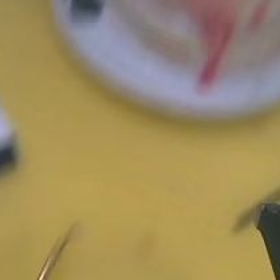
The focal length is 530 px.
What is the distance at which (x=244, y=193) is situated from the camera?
0.220 metres

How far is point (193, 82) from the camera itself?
0.227 m

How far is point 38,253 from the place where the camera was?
18.4 centimetres

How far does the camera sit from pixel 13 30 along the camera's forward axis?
23.6cm

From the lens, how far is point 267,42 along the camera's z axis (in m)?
0.225

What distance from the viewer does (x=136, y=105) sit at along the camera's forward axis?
231mm

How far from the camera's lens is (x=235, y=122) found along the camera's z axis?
0.239 meters

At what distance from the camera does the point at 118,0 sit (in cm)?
22.8

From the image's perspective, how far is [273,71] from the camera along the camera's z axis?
237mm
